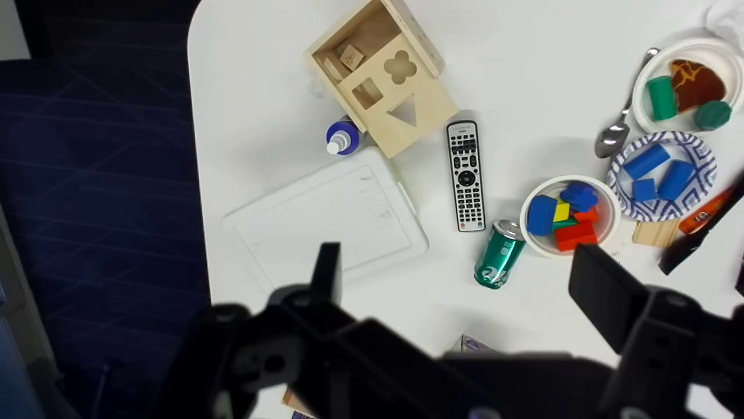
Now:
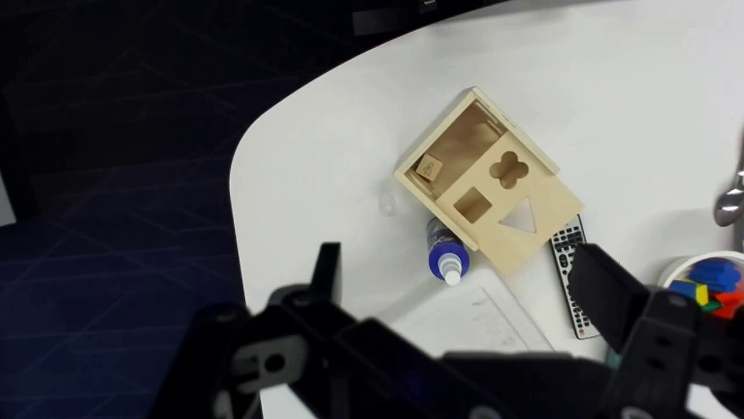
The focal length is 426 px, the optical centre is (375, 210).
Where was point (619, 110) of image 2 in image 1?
[529, 33]
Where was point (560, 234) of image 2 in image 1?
[457, 139]
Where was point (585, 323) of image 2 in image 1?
[466, 219]
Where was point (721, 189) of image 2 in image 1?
[605, 124]
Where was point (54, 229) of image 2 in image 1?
[65, 72]
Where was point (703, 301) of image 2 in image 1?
[563, 217]
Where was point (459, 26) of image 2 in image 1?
out of view
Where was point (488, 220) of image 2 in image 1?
[378, 109]
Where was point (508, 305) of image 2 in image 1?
[389, 186]
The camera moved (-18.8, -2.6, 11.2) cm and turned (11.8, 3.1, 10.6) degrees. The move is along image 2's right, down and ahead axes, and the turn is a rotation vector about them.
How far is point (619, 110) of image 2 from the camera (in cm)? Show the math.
In image 1: (529, 33)
Lens distortion: small
With the camera's turn undone = (529, 33) rotated by (-11.8, -3.1, -10.6) degrees = (470, 110)
Shift in x = 470 − 619 = -149 px
Pixels from centre = 470 − 375 = 95 px
Depth = (focal length × move right − pixels from centre × move ahead) ÷ shift = (426 × (-18.8) − 95 × 11.2) ÷ (-149) = (-8008.8 − 1064) ÷ (-149) = -9072.8 ÷ (-149) = 60.9 cm
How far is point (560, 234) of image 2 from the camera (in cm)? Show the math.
In image 1: (457, 139)
Lens distortion: small
With the camera's turn undone = (457, 139) rotated by (-11.8, -3.1, -10.6) degrees = (426, 216)
Shift in x = 426 − 560 = -134 px
Pixels from centre = 426 − 375 = 51 px
Depth = (focal length × move right − pixels from centre × move ahead) ÷ shift = (426 × (-18.8) − 51 × 11.2) ÷ (-134) = (-8008.8 − 571.2) ÷ (-134) = -8580 ÷ (-134) = 64.0 cm
